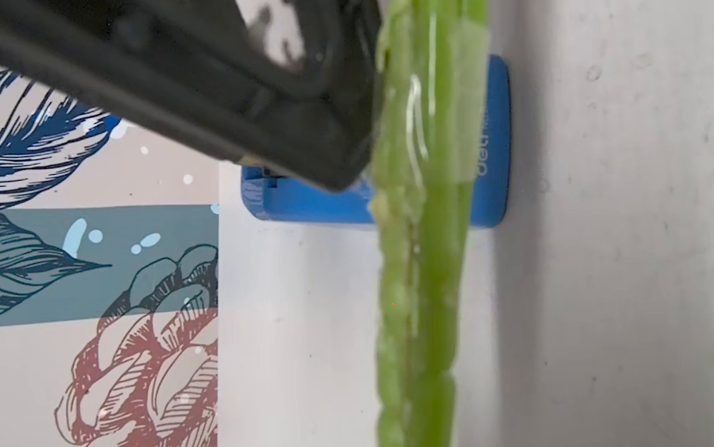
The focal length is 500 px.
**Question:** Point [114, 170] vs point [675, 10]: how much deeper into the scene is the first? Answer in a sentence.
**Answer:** The offset in depth of point [114, 170] relative to point [675, 10] is 13.5in.

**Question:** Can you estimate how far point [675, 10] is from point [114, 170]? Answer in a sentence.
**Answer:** Point [114, 170] and point [675, 10] sit about 17.4in from each other.

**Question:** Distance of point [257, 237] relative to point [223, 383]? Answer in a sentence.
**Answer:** The direct distance between point [223, 383] and point [257, 237] works out to 5.2in.

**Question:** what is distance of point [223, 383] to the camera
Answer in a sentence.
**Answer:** Point [223, 383] sits 16.4in from the camera.

